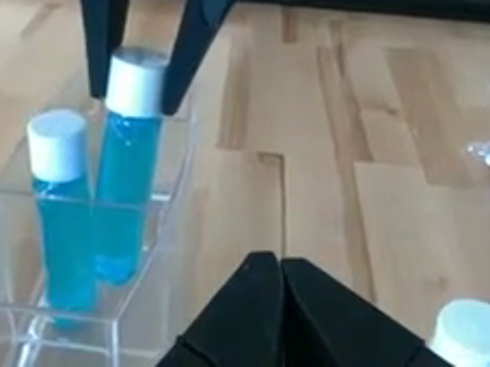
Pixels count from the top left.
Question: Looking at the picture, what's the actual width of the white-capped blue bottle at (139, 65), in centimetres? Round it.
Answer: 2 cm

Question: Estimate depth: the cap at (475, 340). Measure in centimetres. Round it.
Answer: 20 cm

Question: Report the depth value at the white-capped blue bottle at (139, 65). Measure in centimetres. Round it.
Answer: 25 cm

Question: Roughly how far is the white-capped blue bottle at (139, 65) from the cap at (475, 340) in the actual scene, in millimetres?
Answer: 141 mm

